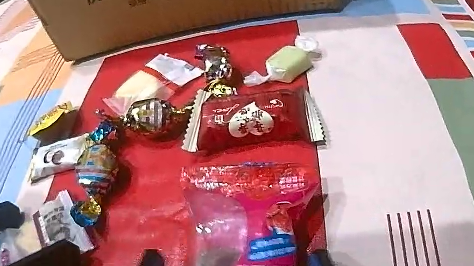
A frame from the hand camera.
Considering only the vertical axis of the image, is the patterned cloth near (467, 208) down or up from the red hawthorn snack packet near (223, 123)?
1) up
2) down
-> 2
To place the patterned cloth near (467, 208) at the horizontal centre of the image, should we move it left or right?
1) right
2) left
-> 2
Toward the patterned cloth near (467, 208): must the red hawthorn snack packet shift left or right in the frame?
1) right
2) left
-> 1
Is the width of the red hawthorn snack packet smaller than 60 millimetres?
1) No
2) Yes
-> 2
